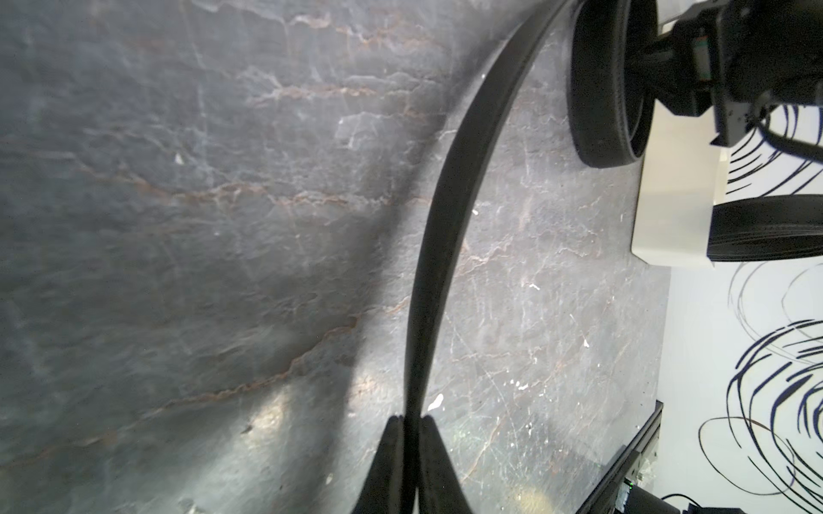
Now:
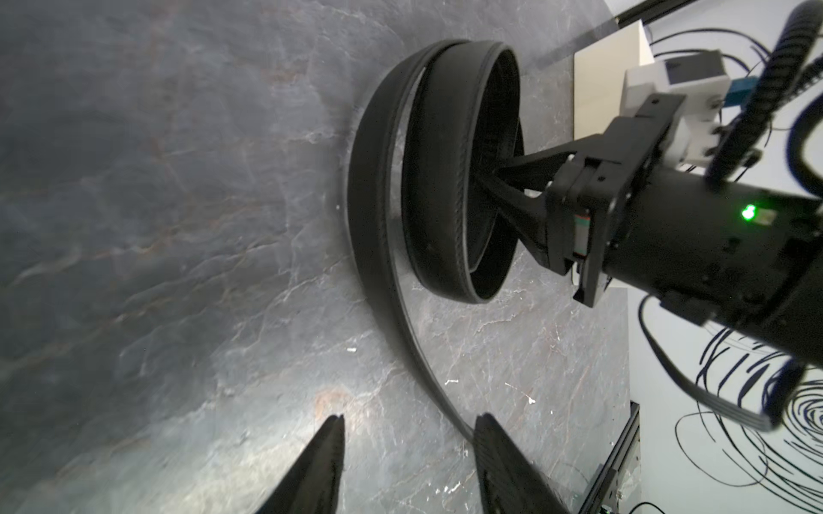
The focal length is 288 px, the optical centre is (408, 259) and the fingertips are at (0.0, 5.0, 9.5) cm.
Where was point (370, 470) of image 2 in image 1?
[472, 330]
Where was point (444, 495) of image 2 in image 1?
[515, 389]
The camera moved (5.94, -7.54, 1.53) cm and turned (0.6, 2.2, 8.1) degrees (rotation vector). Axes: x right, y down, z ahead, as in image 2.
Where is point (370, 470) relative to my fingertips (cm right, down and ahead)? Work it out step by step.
Match in image 1: (472, 330)
Lens distortion: small
Without the rotation = (472, 330) rotated by (-0.6, -2.2, -8.1) degrees = (470, 324)
Parallax in y = 324 − 470 = -146 px
Pixels from centre = 324 − 259 = 65 px
Depth = (focal length × move down − pixels from centre × move ahead) ÷ parallax = (288 × (-7.54) − 65 × 1.53) ÷ (-146) = (-2171.52 − 99.45) ÷ (-146) = -2270.97 ÷ (-146) = 15.6 cm
Right of the camera ≈ -2.0 cm
Down from the camera ≈ 10.7 cm
From the fingertips = (right, down, depth) − fingertips = (-2.0, 10.7, 15.6) − (0.0, 5.0, 9.5) = (-2.0, 5.7, 6.1) cm
Is that point where the fingertips would close? no
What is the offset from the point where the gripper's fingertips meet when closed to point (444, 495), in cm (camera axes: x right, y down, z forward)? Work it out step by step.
Match in image 1: (515, 389)
Lens distortion: small
Without the rotation = (515, 389) rotated by (-0.6, -2.2, -8.1) degrees = (520, 375)
Parallax in y = 375 − 495 = -120 px
Pixels from centre = 375 − 259 = 116 px
Depth = (focal length × move down − pixels from centre × move ahead) ÷ parallax = (288 × (-7.54) − 116 × 1.53) ÷ (-120) = (-2171.52 − 177.48) ÷ (-120) = -2349 ÷ (-120) = 19.6 cm
Right of the camera ≈ 2.4 cm
Down from the camera ≈ 15.1 cm
From the fingertips = (right, down, depth) − fingertips = (2.4, 15.1, 19.6) − (0.0, 5.0, 9.5) = (2.4, 10.1, 10.1) cm
Is that point where the fingertips would close? no
